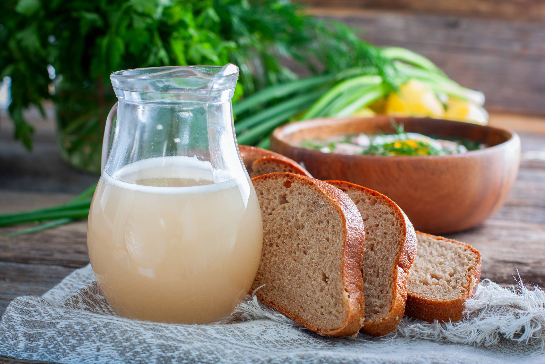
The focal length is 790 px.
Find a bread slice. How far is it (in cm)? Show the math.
Position in the image: (311, 253)
Endpoints: (287, 173), (335, 337)
Size in the image = sqrt((335 - 287)^2 + (337 - 173)^2) = 171 px
Physical size ≈ 11.6 cm
Depth = focal length * physical size / size in the image = 790 * 11.6 / 171 = 53.6 cm
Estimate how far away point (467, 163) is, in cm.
67.0
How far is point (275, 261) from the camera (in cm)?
55.8
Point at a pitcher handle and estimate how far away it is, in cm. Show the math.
Position in the image: (108, 136)
Endpoints: (101, 171), (115, 102)
Size in the image = sqrt((115 - 101)^2 + (171 - 102)^2) = 70 px
Physical size ≈ 4.8 cm
Depth = focal length * physical size / size in the image = 790 * 4.8 / 70 = 54.2 cm
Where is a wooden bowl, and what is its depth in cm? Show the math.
Position in the image: (416, 175)
Endpoints: (272, 142), (512, 186)
Size in the image = sqrt((512 - 272)^2 + (186 - 142)^2) = 244 px
Physical size ≈ 21.1 cm
Depth = focal length * physical size / size in the image = 790 * 21.1 / 244 = 68.3 cm
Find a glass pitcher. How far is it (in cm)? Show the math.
Position in the image: (174, 199)
Endpoints: (172, 69), (174, 322)
Size in the image = sqrt((174 - 172)^2 + (322 - 69)^2) = 253 px
Physical size ≈ 15.9 cm
Depth = focal length * physical size / size in the image = 790 * 15.9 / 253 = 49.6 cm
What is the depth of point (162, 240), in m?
0.481
